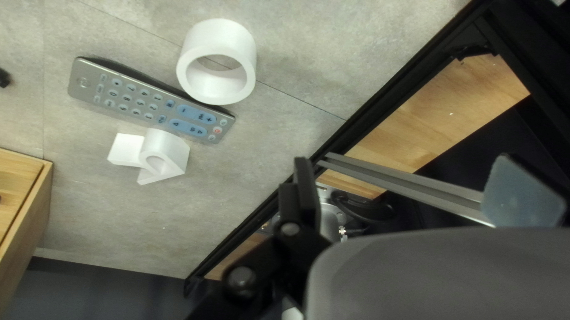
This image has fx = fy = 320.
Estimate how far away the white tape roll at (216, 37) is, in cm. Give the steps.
True size ≈ 7.2 cm
Edge pixels: (214, 104), (218, 18)
Size in the image = √((218 − 214)² + (104 − 18)²) = 86 px
Distance = focal length × true size ÷ size in the image = 320 × 7.2 ÷ 86 = 26.8 cm
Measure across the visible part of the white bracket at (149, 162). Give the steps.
True size ≈ 5.9 cm
Edge pixels: (145, 135), (153, 182)
Size in the image = √((153 − 145)² + (182 − 135)²) = 48 px
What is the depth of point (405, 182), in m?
0.281
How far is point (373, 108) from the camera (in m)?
0.339
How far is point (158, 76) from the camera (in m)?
0.317
